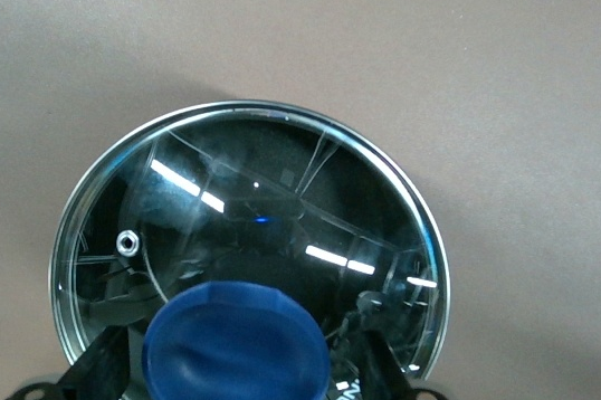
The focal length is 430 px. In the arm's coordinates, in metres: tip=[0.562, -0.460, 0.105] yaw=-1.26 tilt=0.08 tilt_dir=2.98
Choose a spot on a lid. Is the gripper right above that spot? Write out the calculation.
Lid: at (261, 193)
Where the gripper would land: (244, 357)
Gap right in the picture: about 0.002 m
Gap up in the picture: about 0.049 m
Picture right, in the arm's axes = (cos(yaw), sin(yaw)) = (cos(-1.26), sin(-1.26)) = (0.306, -0.952)
Picture up, in the arm's axes = (-sin(yaw), cos(yaw)) = (0.952, 0.306)
Move = gap right * picture right + gap up * picture up = 0.002 * (0.306, -0.952) + 0.049 * (0.952, 0.306) = (0.047, 0.013) m
Target = tip + move = (0.562, -0.460) + (0.047, 0.013) = (0.609, -0.447) m
Distance to move = sqrt(0.047^2 + 0.013^2) = 0.049 m
Lined up (within 0.02 m)? 0.049 >= 0.02, so no
